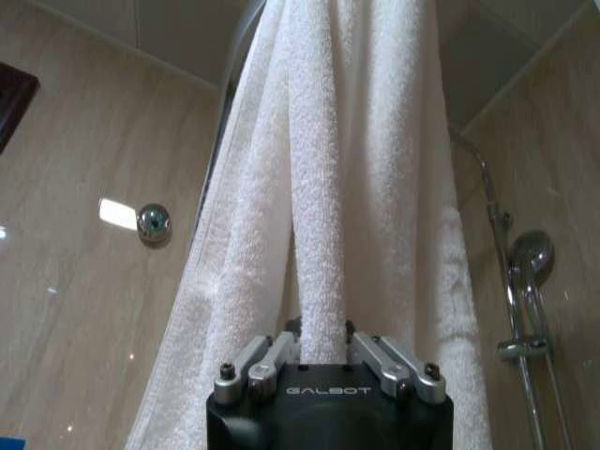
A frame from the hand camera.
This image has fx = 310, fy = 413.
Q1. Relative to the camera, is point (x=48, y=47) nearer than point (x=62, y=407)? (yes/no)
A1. No

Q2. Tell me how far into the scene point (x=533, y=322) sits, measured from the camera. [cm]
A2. Approximately 74.5 cm

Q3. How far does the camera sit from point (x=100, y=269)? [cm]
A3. Approximately 81.0 cm

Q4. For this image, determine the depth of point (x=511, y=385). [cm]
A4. Approximately 80.6 cm

